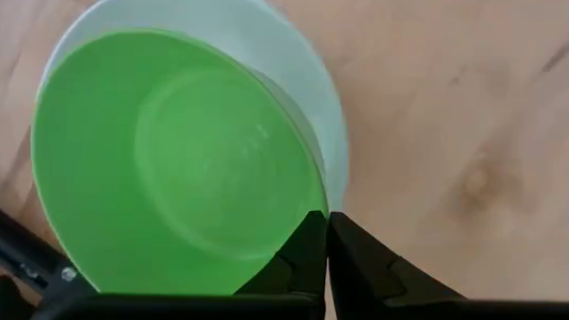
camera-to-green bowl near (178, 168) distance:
18 centimeters
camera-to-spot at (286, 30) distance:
16 centimeters
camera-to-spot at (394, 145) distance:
21 centimeters
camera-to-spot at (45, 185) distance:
15 centimeters
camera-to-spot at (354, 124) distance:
21 centimeters
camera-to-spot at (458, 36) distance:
19 centimeters
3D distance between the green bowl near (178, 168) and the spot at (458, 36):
17 centimeters
